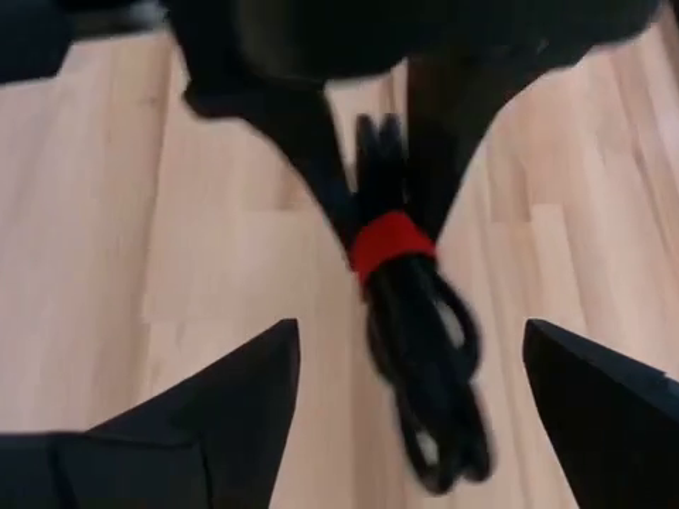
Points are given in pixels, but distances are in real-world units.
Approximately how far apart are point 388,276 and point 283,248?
14.5cm

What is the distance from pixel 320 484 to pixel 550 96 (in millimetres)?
297

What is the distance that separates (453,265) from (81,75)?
0.856 ft

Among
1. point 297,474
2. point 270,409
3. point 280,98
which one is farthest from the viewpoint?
point 297,474

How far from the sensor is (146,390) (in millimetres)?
239

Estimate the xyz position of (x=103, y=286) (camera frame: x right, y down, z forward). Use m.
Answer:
(-0.126, 0.017, 0.257)

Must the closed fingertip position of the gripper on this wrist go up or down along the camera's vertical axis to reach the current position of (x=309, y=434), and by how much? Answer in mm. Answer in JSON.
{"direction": "down", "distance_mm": 73}

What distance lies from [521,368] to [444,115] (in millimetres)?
186

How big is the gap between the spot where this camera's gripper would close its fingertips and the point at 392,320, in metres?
0.02

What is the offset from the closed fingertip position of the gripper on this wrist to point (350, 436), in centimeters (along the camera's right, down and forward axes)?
(-1.4, 7.5, 13.0)

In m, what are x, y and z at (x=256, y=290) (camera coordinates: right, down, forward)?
(-0.045, 0.020, 0.261)

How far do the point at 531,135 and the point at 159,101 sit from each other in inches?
9.72

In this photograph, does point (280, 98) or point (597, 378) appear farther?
point (280, 98)

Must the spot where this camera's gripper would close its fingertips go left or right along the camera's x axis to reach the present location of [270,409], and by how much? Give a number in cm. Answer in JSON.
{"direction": "left", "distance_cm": 3.2}

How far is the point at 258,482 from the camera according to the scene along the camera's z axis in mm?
79

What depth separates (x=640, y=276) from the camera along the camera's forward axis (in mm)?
280

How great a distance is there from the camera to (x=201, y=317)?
0.25 meters

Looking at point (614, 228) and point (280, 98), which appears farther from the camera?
point (614, 228)

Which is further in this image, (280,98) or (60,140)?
(60,140)

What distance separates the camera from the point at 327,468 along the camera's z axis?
23.2 centimetres

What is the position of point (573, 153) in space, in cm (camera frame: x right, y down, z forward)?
(16.3, -7.1, 30.7)

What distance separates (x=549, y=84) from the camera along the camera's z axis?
1.074 feet

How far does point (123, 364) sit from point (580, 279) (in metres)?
0.27

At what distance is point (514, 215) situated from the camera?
28.8cm

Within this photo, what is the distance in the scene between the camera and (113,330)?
0.25 metres

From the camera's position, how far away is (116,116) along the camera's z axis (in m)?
0.29

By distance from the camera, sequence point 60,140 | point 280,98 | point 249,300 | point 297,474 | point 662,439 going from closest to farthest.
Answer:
point 662,439 < point 280,98 < point 297,474 < point 249,300 < point 60,140
